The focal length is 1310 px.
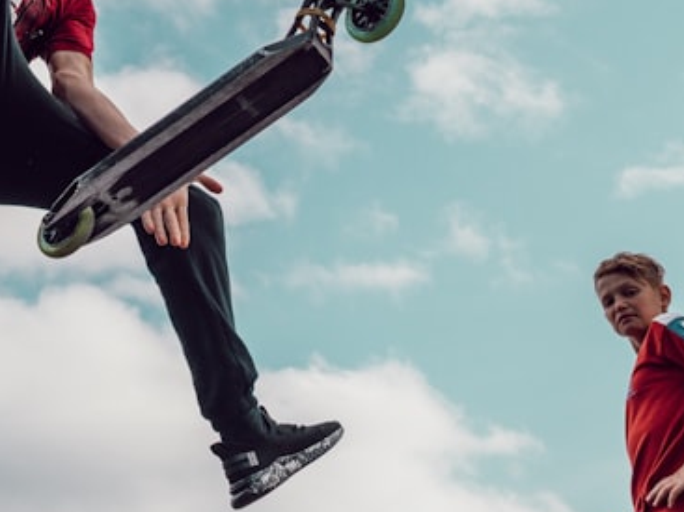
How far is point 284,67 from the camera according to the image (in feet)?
14.1

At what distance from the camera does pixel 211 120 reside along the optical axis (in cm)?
434

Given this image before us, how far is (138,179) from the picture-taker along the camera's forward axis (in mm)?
4469

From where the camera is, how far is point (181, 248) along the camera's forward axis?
489 centimetres

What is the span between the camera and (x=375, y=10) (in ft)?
14.8

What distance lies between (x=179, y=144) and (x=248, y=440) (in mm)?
1195

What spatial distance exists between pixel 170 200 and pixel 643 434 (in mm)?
2388

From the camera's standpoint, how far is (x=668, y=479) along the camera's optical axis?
541 centimetres

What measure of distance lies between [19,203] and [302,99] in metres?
1.26

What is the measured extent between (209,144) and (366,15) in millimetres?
707

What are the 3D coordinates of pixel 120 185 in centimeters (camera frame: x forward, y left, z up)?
(447, 77, 25)

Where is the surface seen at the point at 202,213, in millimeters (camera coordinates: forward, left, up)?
(5077, 549, 170)

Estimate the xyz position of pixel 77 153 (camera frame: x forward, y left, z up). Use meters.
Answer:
(4.78, 0.98, 0.38)

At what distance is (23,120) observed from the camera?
4.65 m

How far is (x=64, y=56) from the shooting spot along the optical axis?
5.15 m

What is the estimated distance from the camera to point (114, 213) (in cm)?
456
